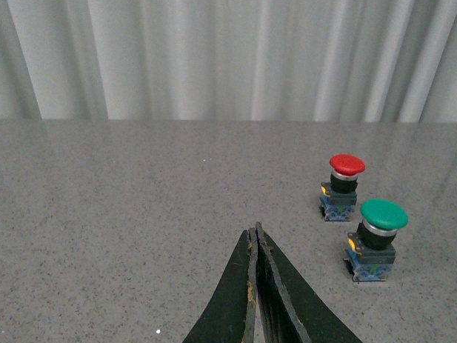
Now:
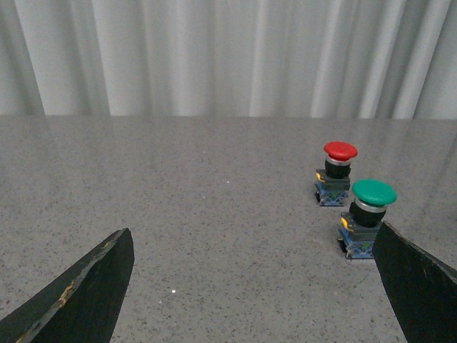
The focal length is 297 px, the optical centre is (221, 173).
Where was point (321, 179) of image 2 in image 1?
[327, 194]
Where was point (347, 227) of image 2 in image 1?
[355, 250]
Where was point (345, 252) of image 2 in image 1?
[352, 274]
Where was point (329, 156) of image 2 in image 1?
[335, 171]
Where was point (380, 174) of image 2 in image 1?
[387, 185]
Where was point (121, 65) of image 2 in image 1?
[119, 68]
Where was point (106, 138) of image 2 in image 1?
[104, 144]
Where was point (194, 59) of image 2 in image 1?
[194, 62]
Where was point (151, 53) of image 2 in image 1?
[150, 56]
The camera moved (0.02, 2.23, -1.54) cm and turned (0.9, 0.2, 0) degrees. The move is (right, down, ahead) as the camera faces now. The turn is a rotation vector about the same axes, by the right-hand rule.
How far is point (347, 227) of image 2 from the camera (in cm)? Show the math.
In image 1: (355, 250)
Lens distortion: small
Without the rotation = (355, 250) rotated by (-0.9, -0.2, 0) degrees = (354, 255)
Parallax in y = 255 - 227 = 28 px
Pixels from centre = 255 - 173 = 82 px
Depth = (focal length × move down - pixels from centre × move ahead) / parallax = (297 × 2.23 - 82 × (-1.54)) / 28 = (662.31 - (-126.28)) / 28 = 788.59 / 28 = 28.2 cm
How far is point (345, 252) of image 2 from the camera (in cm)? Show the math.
In image 1: (352, 274)
Lens distortion: small
Without the rotation = (352, 274) rotated by (-0.9, -0.2, 0) degrees = (351, 279)
Parallax in y = 279 - 252 = 27 px
Pixels from centre = 279 - 173 = 106 px
Depth = (focal length × move down - pixels from centre × move ahead) / parallax = (297 × 2.23 - 106 × (-1.54)) / 27 = (662.31 - (-163.24)) / 27 = 825.55 / 27 = 30.6 cm
